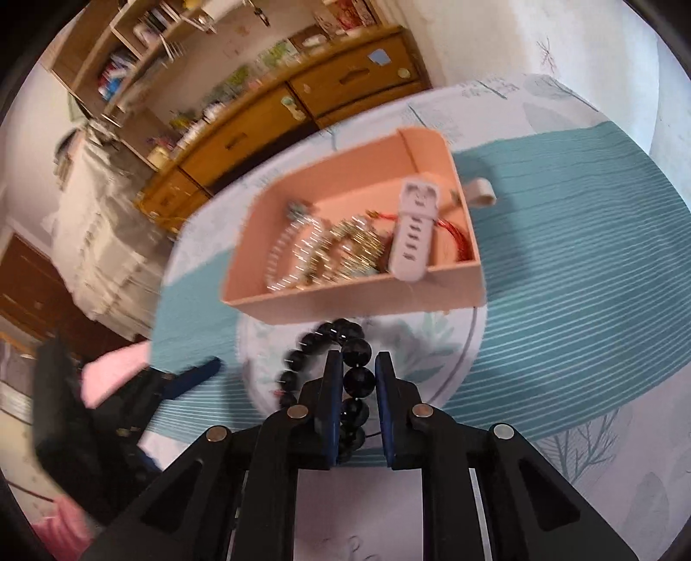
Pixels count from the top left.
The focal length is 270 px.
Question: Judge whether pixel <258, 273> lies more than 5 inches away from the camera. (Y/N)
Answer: Y.

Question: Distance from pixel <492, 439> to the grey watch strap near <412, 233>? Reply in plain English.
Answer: A string stretched from the grey watch strap near <412, 233> to pixel <492, 439> would measure 3.3 inches.

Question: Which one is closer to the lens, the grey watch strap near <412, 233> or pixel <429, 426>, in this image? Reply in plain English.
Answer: When the grey watch strap near <412, 233> and pixel <429, 426> are compared by distance to the camera, the closer is pixel <429, 426>.

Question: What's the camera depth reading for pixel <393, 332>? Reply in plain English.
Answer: The camera sees pixel <393, 332> at a depth of 6.1 inches.

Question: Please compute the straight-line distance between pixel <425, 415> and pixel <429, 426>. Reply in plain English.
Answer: The distance of pixel <425, 415> from pixel <429, 426> is about 0.2 inches.

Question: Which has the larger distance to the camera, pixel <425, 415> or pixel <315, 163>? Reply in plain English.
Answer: From the camera's viewpoint, the farther of pixel <425, 415> and pixel <315, 163> is pixel <315, 163>.

